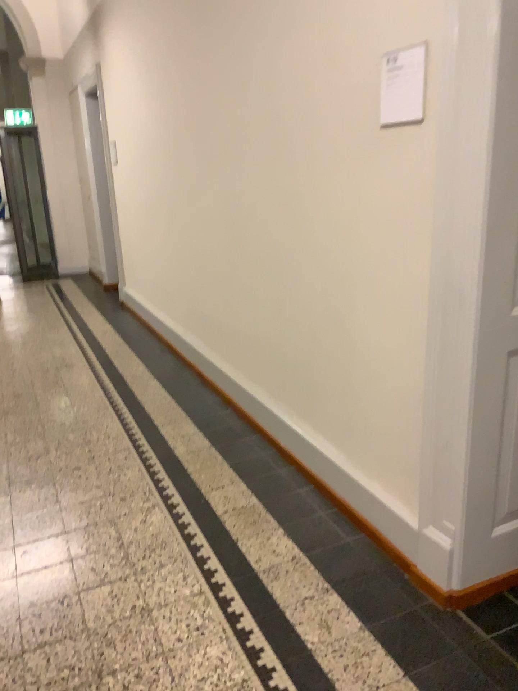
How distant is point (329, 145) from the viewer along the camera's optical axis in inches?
87.0

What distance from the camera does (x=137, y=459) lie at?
2.97 m

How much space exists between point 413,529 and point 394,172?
122cm

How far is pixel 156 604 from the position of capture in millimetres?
1959

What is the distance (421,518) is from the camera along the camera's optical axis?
193 cm

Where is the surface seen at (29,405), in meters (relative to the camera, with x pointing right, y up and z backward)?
(-1.47, -0.43, -3.68)

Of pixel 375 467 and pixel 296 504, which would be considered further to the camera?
pixel 296 504

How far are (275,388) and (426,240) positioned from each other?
1.47m

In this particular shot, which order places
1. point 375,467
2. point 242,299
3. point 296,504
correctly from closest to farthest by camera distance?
point 375,467
point 296,504
point 242,299

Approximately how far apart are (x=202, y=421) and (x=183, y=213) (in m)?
1.56

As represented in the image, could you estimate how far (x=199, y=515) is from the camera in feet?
8.02

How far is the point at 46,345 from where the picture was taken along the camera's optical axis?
15.5ft

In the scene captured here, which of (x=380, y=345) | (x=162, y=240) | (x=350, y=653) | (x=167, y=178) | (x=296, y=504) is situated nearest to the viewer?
(x=350, y=653)

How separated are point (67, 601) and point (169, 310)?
3.08 m

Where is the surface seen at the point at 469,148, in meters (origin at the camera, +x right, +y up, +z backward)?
(0.57, 0.51, -1.53)

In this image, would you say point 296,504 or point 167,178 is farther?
point 167,178

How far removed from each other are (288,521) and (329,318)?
863 mm

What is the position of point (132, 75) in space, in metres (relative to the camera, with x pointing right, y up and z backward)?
(-1.05, 2.18, -4.76)

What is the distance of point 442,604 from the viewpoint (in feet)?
6.14

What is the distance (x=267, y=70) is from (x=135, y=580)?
2.21 m

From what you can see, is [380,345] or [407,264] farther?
[380,345]

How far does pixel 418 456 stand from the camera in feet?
6.21

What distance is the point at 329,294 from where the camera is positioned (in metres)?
2.37
